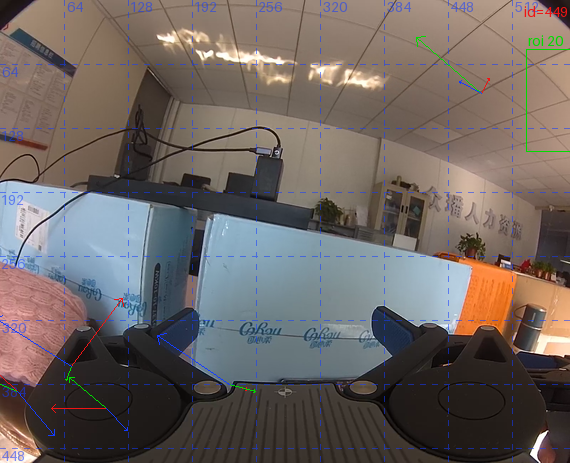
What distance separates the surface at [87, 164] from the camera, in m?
2.13 m
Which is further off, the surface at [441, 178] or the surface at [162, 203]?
the surface at [441, 178]
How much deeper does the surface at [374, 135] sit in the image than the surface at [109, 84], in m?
1.92 m
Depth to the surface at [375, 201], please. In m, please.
3.82 m
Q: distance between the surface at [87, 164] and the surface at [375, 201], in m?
3.83 m
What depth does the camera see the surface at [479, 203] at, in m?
4.00 m
